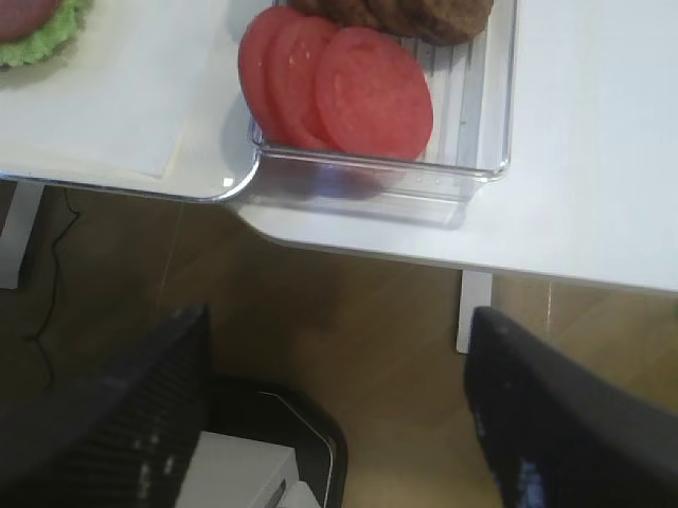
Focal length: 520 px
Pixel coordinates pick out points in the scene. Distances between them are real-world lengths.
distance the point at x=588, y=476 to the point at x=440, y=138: 26.4 cm
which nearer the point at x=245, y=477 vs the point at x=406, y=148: The point at x=406, y=148
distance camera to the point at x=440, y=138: 31.4 cm
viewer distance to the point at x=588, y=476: 6.8 cm
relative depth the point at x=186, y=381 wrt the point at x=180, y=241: -99.7 cm
